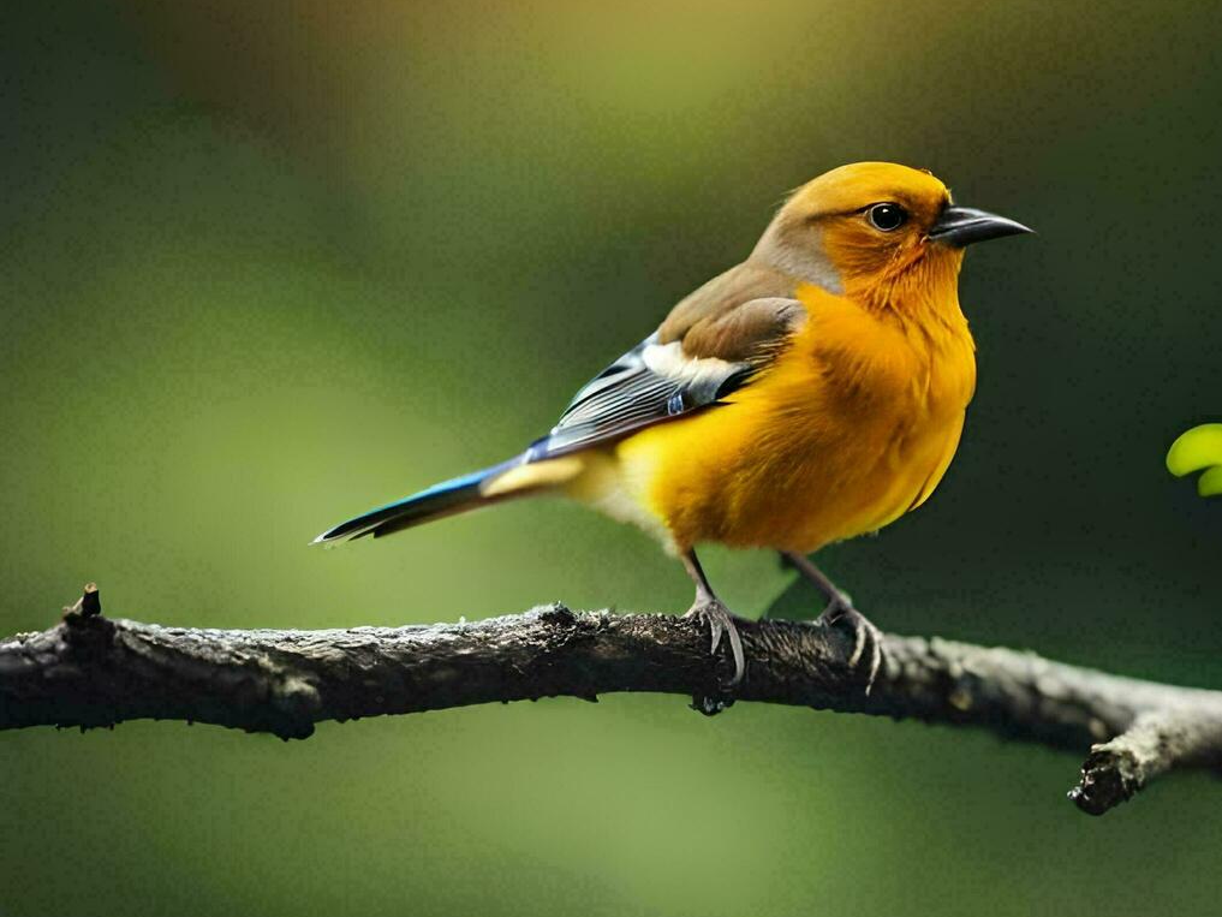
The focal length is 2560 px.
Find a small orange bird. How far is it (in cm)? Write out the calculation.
Position in the image: (773, 396)
Edges: (316, 539), (1026, 231)
Size in the image = √((1026 − 316)² + (539 − 231)²) = 774 px
Real size ≈ 14.3 cm
Depth = focal length × real size / size in the image = 2560 × 14.3 / 774 = 47.3 cm
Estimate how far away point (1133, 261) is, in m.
0.65
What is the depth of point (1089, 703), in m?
0.48
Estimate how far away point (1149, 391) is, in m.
0.64
